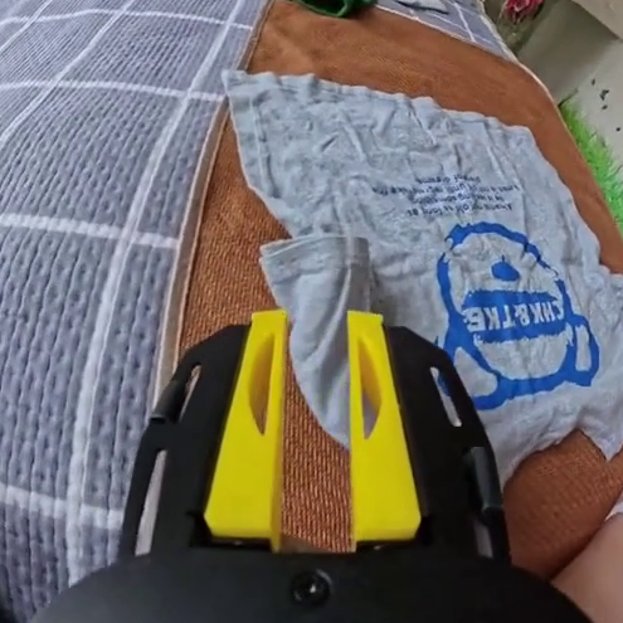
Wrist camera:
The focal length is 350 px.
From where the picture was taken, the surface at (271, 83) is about 63.2 centimeters away.
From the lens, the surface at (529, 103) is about 99.5 centimeters away.
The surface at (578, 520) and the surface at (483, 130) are 90.4 centimeters apart.
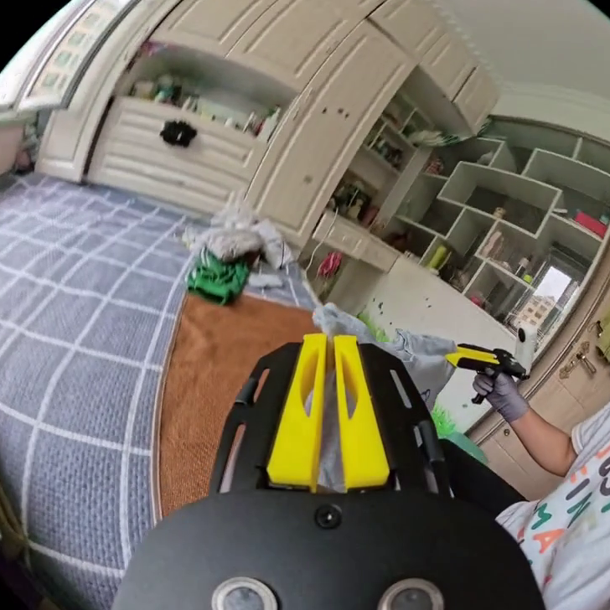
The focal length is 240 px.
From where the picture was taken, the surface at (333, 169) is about 256.5 centimeters away.
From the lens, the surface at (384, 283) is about 369.7 centimeters away.
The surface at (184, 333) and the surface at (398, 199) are 402.7 centimeters apart.
